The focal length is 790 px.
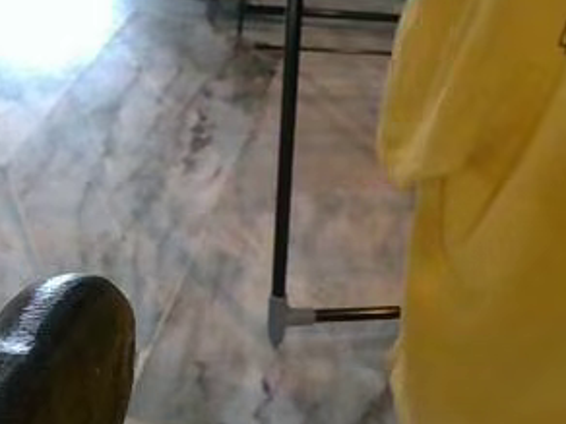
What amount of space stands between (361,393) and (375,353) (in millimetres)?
70

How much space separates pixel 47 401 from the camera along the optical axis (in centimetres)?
7.3

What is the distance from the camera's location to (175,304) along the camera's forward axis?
102.7 centimetres

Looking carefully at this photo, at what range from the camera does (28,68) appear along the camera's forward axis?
1.37 metres

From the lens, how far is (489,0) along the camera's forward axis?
458 mm

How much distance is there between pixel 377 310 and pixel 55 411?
96.6cm

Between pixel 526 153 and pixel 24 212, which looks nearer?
pixel 526 153

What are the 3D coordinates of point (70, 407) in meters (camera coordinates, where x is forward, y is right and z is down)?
(0.078, -0.021, 0.020)

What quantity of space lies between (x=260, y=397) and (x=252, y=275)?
202 mm

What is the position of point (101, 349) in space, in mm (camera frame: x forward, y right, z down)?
(88, -20, 15)

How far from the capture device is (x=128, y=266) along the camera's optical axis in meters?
1.06

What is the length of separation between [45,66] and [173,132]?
0.27 metres

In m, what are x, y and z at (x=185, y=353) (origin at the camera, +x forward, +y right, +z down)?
(0.971, -0.120, 0.176)

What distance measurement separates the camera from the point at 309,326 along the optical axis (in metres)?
1.03

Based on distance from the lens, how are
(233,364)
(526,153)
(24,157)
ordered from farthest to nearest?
(24,157) → (233,364) → (526,153)

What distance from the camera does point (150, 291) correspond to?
103.8 cm

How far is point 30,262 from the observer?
104.4 centimetres

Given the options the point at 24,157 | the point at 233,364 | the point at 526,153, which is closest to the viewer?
the point at 526,153

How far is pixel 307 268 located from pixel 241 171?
0.22 meters

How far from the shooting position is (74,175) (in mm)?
1185

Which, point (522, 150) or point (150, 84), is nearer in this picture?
point (522, 150)

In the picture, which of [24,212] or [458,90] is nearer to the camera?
[458,90]

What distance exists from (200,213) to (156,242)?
0.09 m
